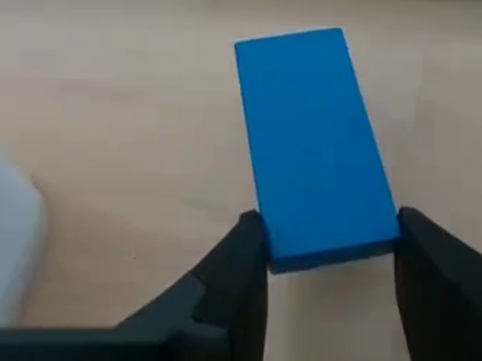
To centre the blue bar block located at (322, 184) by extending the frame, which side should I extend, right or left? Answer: Right.
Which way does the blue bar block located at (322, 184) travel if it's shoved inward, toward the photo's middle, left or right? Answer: Left.
